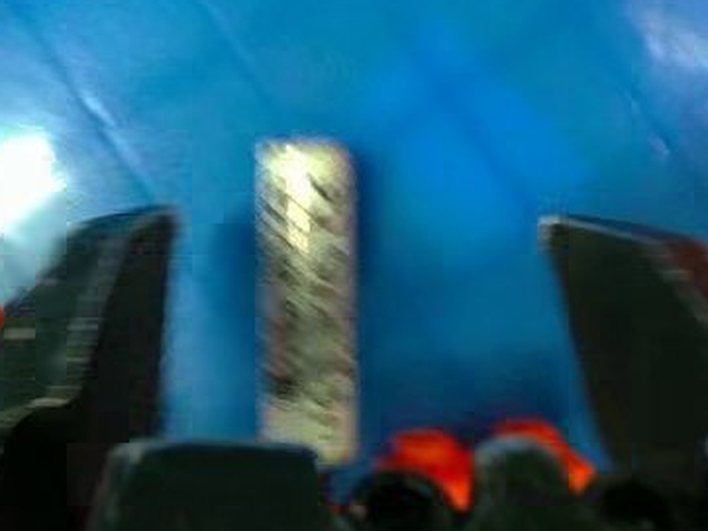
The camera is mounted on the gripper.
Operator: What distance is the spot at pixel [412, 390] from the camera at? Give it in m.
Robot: 0.13 m
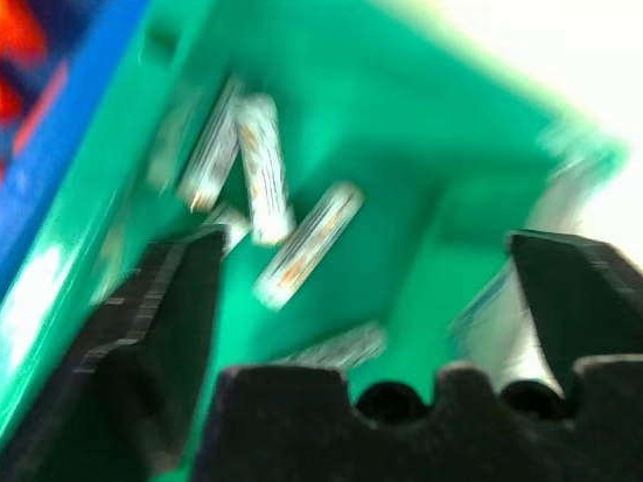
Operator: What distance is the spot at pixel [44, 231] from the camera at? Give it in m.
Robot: 0.10 m
